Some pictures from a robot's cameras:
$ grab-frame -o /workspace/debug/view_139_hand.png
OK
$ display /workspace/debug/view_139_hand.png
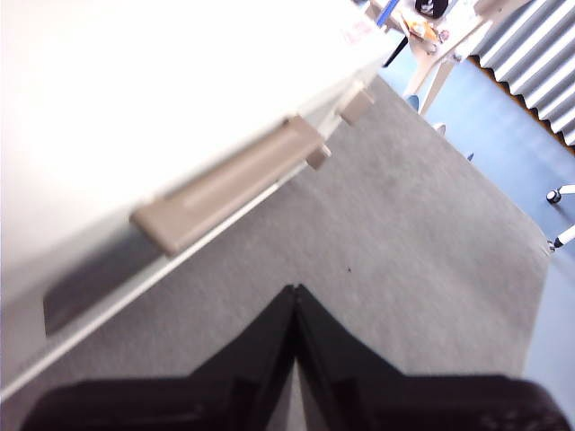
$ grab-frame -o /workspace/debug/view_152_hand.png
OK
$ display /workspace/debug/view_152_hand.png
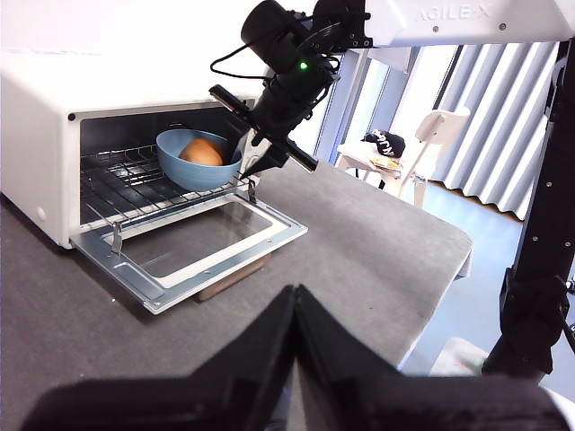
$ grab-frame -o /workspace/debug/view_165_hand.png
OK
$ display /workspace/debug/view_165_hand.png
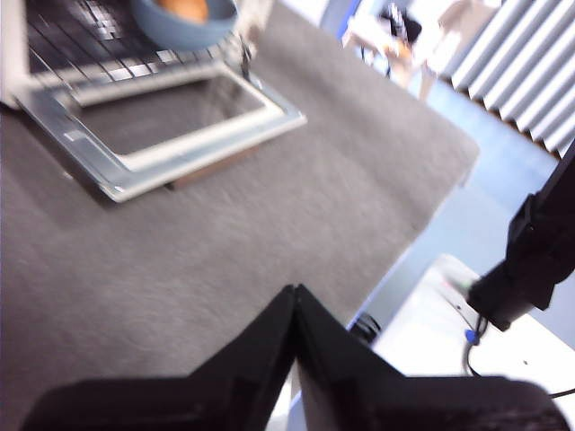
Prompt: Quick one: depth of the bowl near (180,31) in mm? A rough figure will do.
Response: 492

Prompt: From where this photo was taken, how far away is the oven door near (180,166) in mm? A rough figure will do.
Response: 400

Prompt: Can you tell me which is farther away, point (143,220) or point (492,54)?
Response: point (492,54)

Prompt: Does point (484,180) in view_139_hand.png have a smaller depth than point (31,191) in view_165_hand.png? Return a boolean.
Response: False

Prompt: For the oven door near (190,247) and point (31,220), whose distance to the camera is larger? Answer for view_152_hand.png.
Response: oven door near (190,247)

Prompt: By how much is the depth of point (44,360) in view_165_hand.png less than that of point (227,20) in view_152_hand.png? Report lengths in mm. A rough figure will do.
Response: 671

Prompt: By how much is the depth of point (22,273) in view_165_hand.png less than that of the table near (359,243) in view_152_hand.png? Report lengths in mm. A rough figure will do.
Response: 407

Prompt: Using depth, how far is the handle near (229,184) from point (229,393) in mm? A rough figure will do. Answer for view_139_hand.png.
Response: 172

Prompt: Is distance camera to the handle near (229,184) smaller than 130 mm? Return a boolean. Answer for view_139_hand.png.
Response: False

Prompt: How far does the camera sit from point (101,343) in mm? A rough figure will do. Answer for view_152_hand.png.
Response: 421

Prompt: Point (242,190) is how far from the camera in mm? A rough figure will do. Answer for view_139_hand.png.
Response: 222

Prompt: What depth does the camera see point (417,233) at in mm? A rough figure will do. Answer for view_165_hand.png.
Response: 545

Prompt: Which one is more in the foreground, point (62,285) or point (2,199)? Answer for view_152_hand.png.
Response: point (62,285)

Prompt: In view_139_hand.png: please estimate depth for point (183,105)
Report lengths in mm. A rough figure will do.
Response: 213

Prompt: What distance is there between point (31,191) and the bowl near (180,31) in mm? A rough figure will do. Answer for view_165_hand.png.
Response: 254

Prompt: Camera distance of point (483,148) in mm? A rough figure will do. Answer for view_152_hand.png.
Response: 3239

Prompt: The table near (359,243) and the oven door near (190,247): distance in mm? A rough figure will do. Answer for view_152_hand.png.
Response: 301

